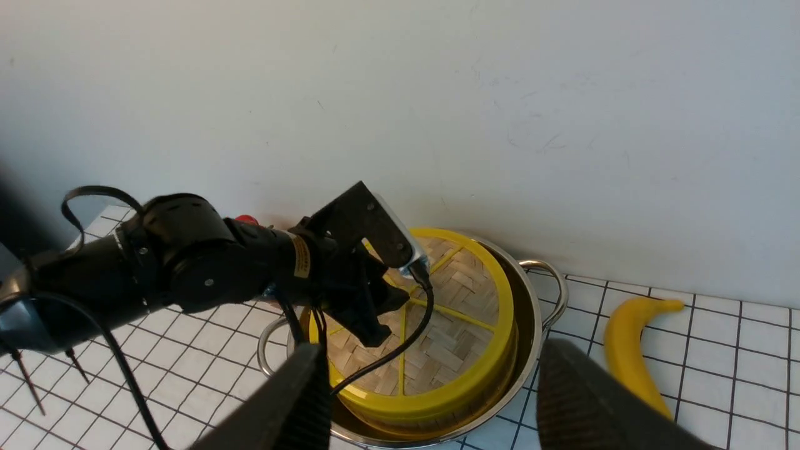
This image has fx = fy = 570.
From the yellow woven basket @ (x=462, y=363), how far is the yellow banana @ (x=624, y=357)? ~173 mm
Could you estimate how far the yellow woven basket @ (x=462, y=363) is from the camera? Its depth is about 555 mm.
